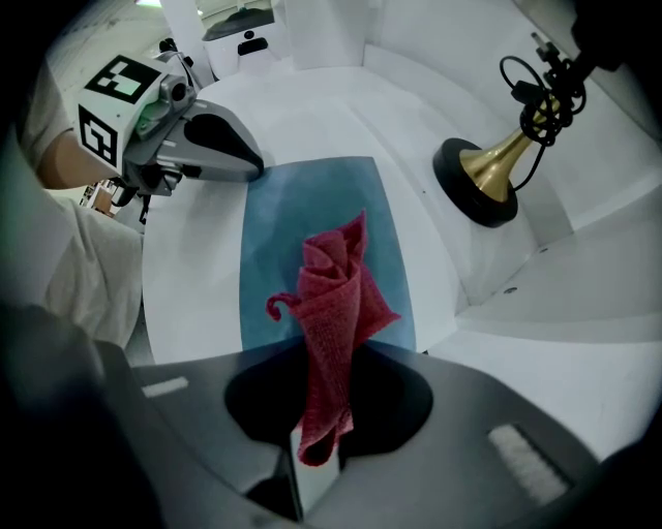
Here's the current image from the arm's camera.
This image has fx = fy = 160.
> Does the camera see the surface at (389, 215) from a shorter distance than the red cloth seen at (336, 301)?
no
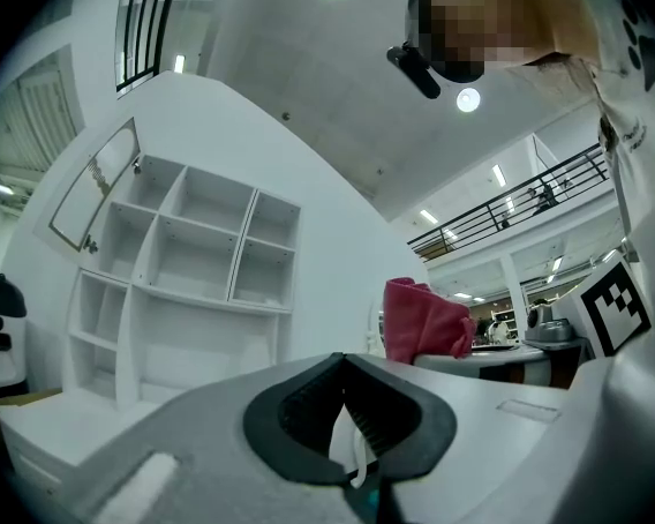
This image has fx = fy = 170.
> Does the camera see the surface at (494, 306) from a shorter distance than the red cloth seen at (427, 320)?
no
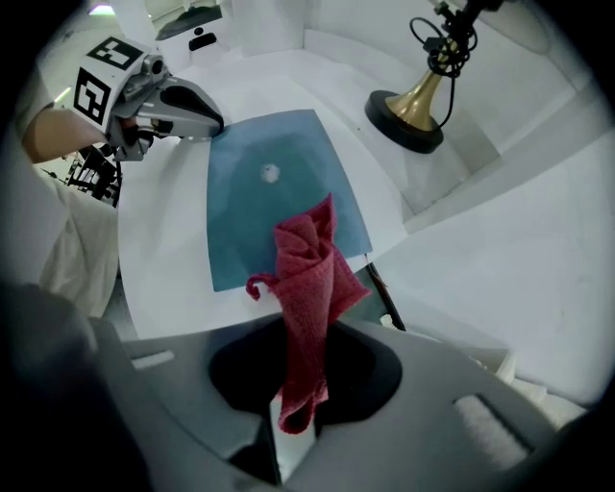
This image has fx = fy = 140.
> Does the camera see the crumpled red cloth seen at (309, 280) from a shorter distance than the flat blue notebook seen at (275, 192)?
yes
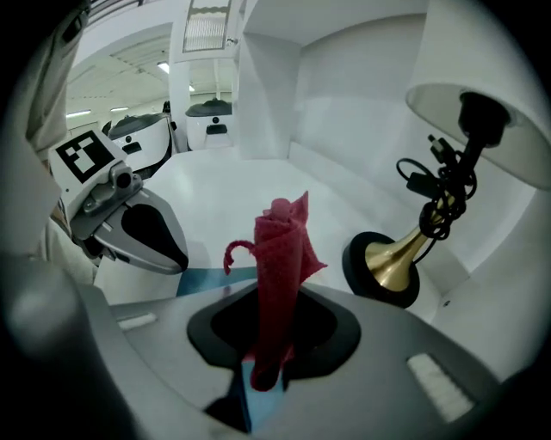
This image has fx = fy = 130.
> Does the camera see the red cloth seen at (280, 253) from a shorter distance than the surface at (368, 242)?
yes
